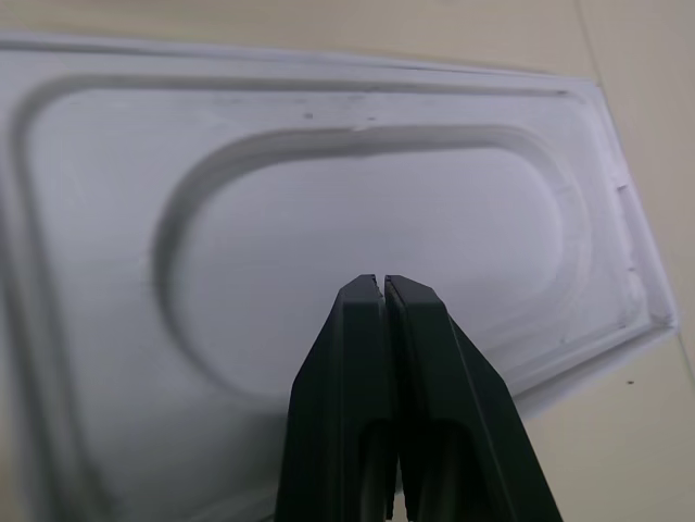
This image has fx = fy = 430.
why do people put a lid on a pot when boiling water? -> it traps the heat so the water boils faster.
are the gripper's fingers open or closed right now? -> closed, tips nearly touching
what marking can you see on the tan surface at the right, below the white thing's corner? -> a small dark speck
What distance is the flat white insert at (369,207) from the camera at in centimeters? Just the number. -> 10.9
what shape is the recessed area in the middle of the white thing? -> it's a long oval with rounded ends.
